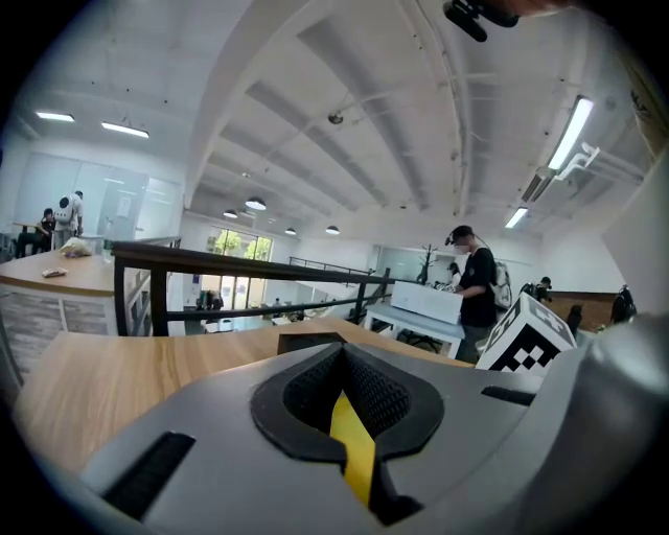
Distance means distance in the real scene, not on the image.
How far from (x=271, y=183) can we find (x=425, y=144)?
4488 mm

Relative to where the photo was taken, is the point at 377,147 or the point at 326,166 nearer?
the point at 377,147

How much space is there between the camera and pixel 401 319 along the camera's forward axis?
1139 millimetres

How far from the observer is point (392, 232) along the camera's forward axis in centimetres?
528.4

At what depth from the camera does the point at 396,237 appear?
5210 mm

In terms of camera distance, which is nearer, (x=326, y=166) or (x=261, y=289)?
(x=326, y=166)

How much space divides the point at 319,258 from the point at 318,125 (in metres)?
5.099

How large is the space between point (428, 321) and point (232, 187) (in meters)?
6.778

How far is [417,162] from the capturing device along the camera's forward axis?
9.430ft

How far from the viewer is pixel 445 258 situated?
4860 millimetres

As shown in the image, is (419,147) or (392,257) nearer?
(419,147)

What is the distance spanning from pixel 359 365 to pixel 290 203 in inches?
260.02

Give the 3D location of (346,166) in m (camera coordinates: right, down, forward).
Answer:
(0.220, -2.535, 3.594)

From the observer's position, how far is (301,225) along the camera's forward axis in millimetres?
7283

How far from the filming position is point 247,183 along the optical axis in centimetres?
449.8

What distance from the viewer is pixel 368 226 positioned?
18.884 ft

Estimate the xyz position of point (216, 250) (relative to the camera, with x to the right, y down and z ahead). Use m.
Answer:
(-4.774, -0.656, 5.338)
